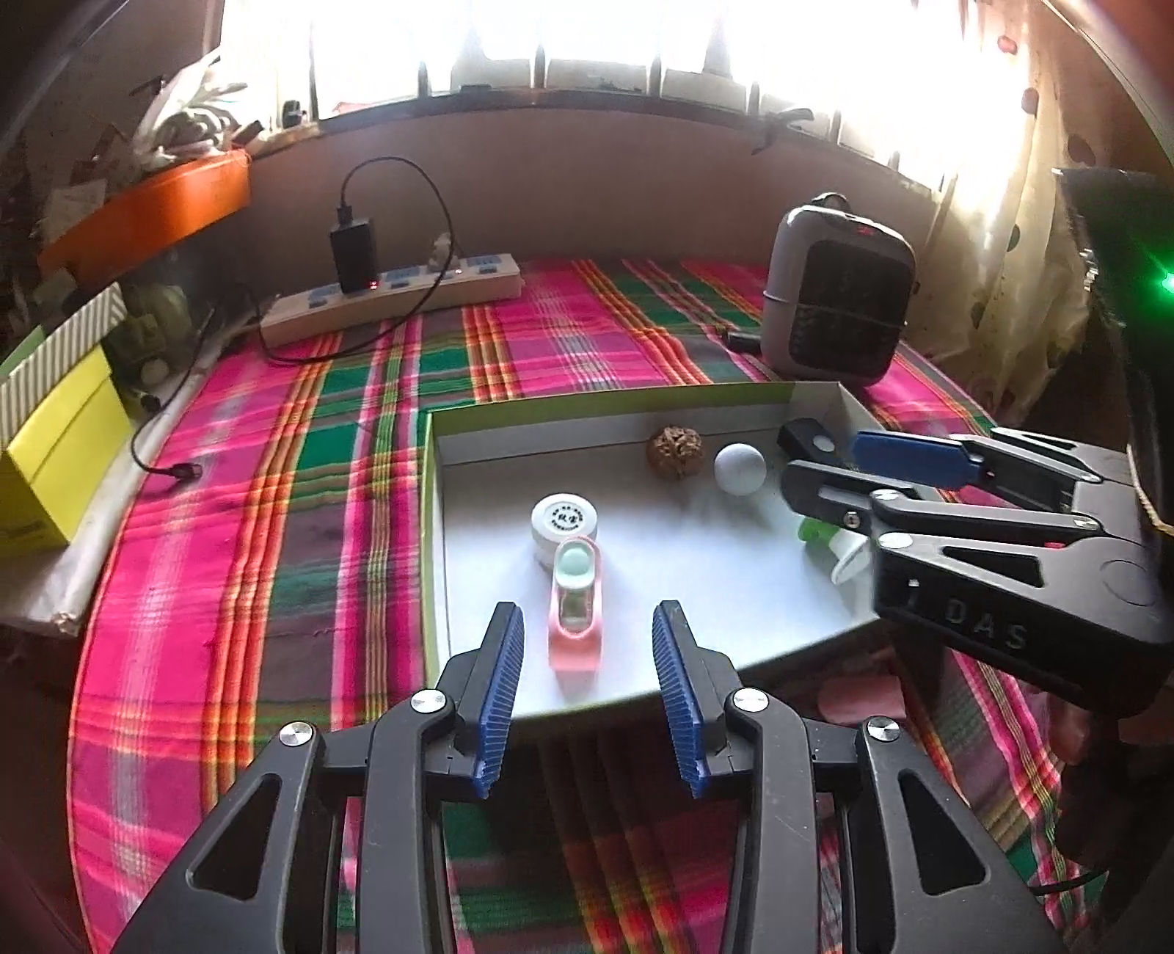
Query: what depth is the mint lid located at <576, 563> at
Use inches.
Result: 6 inches.
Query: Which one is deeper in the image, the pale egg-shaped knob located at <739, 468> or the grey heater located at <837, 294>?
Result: The grey heater.
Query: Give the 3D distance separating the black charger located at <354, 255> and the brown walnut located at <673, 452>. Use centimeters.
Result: 34 centimeters.
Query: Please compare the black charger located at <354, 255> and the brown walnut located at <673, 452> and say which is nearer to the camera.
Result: The brown walnut.
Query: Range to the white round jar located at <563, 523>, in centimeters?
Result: 18 centimeters.
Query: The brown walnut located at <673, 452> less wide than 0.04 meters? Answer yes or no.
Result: Yes.
